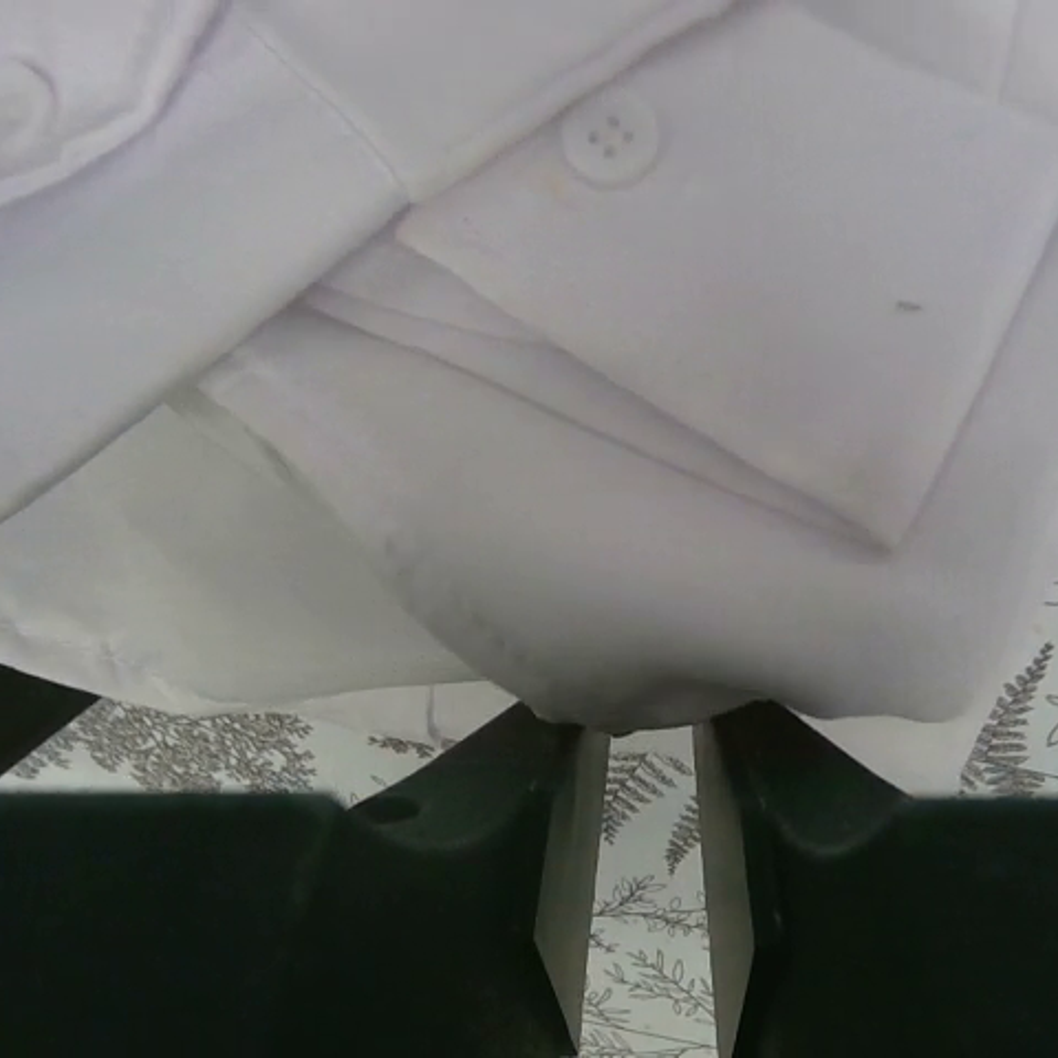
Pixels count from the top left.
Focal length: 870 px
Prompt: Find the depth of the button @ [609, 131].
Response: I'd estimate 0.107m.

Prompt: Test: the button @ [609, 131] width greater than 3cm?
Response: no

